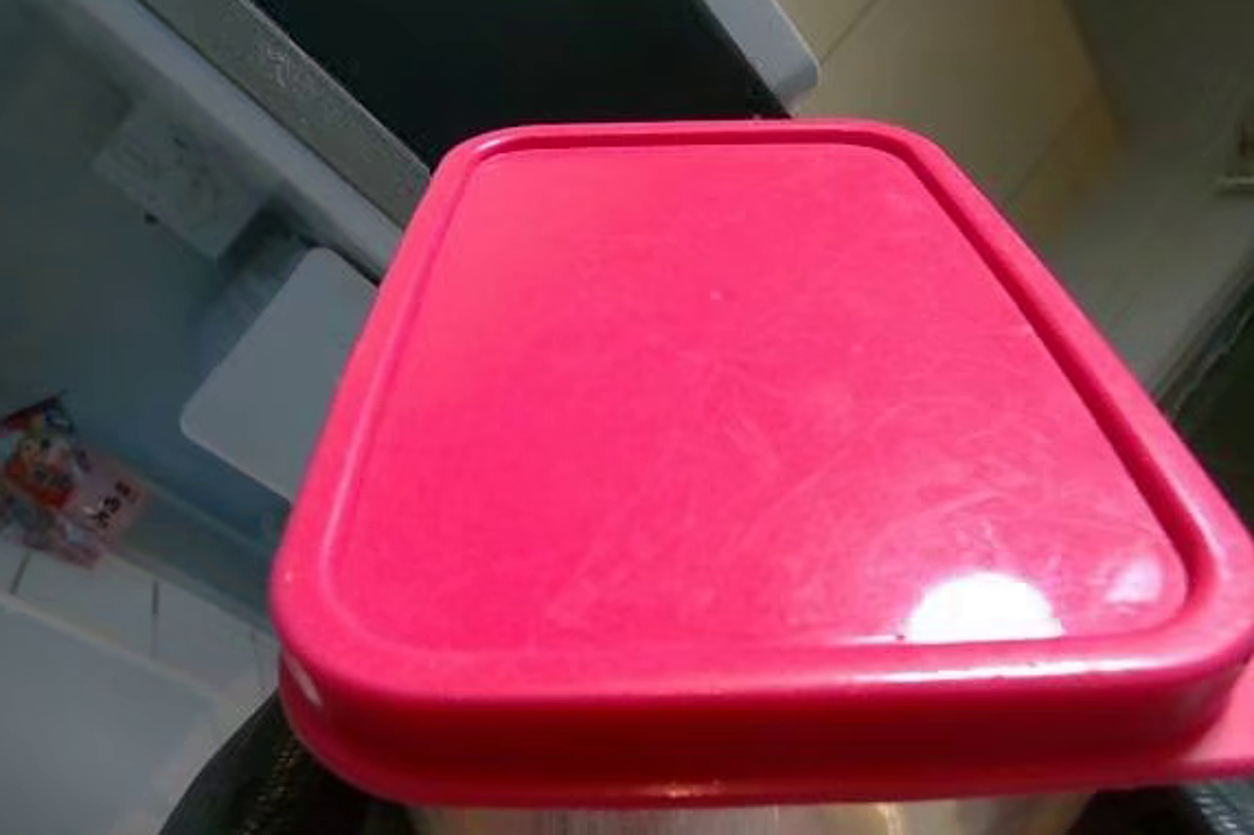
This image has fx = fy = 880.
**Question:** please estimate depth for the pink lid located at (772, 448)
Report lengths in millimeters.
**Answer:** 61 millimeters.

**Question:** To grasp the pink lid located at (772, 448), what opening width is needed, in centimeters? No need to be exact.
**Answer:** Close to 6 centimeters.

